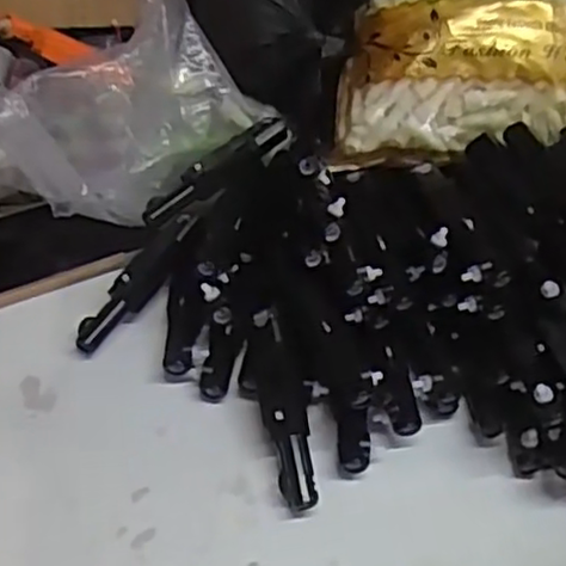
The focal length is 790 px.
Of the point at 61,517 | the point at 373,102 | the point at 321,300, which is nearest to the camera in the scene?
the point at 61,517

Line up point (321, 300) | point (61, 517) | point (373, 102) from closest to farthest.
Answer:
point (61, 517), point (321, 300), point (373, 102)

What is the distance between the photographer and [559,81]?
0.52m

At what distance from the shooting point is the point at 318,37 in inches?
21.92

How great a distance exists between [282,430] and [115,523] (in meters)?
0.10

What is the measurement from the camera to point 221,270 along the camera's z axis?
1.612 ft

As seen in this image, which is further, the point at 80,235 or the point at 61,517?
the point at 80,235

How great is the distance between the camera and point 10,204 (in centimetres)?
58.3

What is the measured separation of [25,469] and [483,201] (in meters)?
0.32

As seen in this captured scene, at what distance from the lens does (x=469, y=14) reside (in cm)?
53.0

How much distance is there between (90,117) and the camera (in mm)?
574

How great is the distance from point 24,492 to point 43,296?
0.14m

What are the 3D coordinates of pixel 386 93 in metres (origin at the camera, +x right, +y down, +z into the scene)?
(0.071, -0.131, 0.542)

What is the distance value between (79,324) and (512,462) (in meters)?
0.29

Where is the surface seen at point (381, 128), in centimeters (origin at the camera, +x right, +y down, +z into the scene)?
(6.9, -10.8, 54.7)

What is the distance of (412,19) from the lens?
0.54 meters

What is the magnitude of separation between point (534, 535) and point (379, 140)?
0.895 feet

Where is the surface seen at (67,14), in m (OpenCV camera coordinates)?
(-0.172, -0.214, 0.626)

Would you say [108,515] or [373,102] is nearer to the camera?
[108,515]

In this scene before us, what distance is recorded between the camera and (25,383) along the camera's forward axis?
49.1 centimetres

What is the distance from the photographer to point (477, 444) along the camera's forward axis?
492 mm

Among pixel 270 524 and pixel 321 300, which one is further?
pixel 321 300

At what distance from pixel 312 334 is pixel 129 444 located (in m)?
0.13
